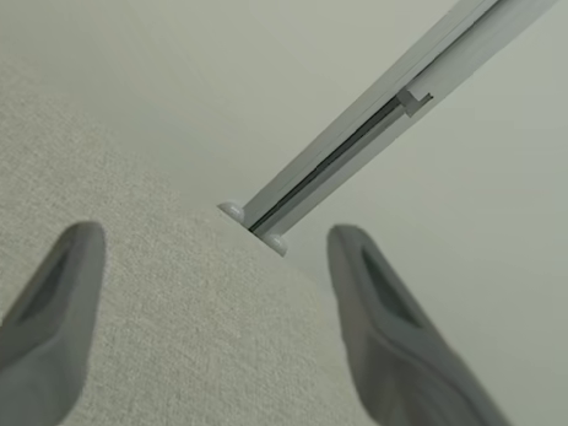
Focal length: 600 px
Q1. How far from the camera would you say the surface at (x=469, y=119) is in cm? Round it. Spell it out.
A1. Seventy-three centimetres.

Q2. What's the depth of the surface at (x=471, y=52) in this frame in cm? Round it. Spell it out.
A2. Sixty-nine centimetres.

Q3. For this image, determine the depth of the surface at (x=423, y=77). In cm, please. Round it. Spell it out.
A3. Seventy-one centimetres.

Q4. What's the distance between the surface at (x=469, y=119) and the surface at (x=423, y=77) in cm? Round it. Spell it out.
A4. Eight centimetres.

Q5. For this photo, is the surface at (x=323, y=351) or the surface at (x=147, y=309) closer to the camera?
A5. The surface at (x=147, y=309).

Q6. depth from camera for the surface at (x=393, y=140)
In cm, please. Round it. Spell it out.
A6. Seventy-five centimetres.

Q7. What's the distance from my viewpoint to the surface at (x=185, y=319) in cm? Round it. Spell it out.
A7. Thirty-two centimetres.

Q8. need distance the surface at (x=393, y=140) to the surface at (x=323, y=351)
In cm, please. Round it. Spell it out.
A8. Forty-one centimetres.

